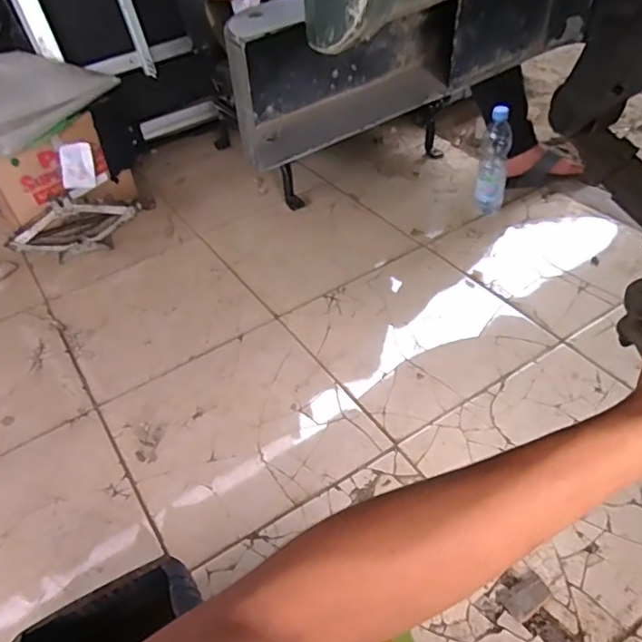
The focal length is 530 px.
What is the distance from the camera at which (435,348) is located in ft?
3.38

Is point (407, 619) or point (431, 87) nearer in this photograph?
point (407, 619)

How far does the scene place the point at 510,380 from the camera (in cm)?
96.6

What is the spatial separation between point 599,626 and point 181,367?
79.4 centimetres

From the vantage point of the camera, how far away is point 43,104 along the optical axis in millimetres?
1170

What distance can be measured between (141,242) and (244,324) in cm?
44.3

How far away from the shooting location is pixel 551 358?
100.2 centimetres

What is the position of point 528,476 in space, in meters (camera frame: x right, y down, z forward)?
(0.114, 0.088, 0.287)

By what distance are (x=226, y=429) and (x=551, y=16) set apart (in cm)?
72.9

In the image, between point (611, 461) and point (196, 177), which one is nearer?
point (611, 461)

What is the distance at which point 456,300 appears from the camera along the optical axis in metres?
1.11

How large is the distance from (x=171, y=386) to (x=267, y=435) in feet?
0.74

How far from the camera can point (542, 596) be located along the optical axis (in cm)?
67.6

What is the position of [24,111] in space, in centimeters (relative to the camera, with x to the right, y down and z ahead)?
(-60.1, -41.1, 113.5)

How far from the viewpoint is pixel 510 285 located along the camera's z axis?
1.14 meters

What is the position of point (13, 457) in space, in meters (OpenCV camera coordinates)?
(-0.531, 0.243, 0.894)

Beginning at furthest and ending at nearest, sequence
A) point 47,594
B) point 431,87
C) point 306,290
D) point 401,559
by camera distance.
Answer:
point 306,290 > point 47,594 > point 431,87 > point 401,559

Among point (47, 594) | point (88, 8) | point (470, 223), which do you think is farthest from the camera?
point (88, 8)

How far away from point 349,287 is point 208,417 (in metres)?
0.42

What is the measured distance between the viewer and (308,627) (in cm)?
25.9

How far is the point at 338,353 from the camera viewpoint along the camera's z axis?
1.03 meters

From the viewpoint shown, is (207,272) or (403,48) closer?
(403,48)

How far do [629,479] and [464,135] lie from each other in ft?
4.87
